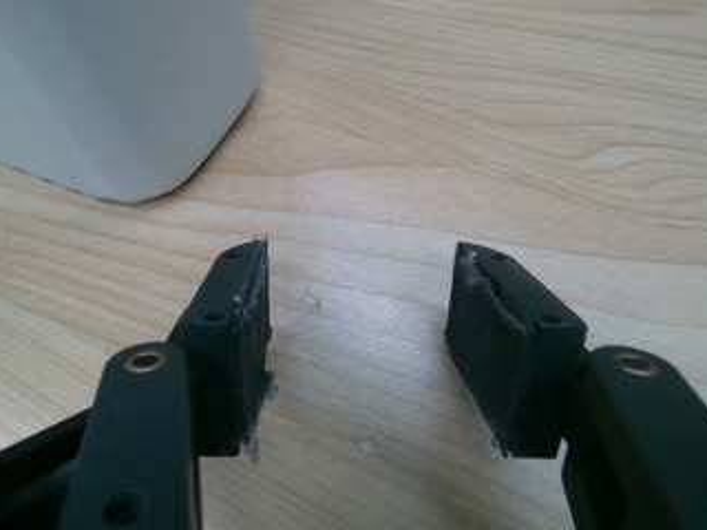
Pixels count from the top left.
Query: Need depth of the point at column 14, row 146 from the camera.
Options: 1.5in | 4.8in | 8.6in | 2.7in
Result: 4.8in
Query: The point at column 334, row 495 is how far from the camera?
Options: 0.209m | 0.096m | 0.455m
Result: 0.096m
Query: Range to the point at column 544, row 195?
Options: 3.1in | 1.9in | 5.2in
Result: 5.2in
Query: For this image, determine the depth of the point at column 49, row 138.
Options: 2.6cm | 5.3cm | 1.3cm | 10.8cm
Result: 10.8cm
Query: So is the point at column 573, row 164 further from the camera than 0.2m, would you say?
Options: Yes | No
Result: No
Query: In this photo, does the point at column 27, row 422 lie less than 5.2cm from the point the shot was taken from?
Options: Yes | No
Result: No
